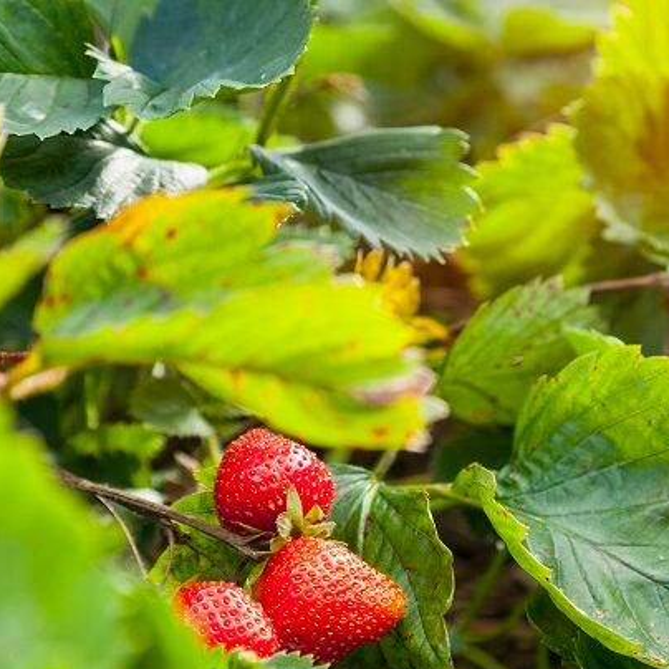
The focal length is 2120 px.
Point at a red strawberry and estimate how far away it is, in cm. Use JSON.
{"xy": [327, 598], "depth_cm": 39.3}
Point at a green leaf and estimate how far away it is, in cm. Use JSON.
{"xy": [234, 307], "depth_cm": 32.9}
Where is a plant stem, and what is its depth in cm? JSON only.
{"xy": [158, 512], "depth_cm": 40.1}
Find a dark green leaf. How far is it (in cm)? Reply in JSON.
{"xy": [661, 519], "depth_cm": 44.0}
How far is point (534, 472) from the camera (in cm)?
45.6
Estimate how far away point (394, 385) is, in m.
0.335
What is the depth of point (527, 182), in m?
0.573
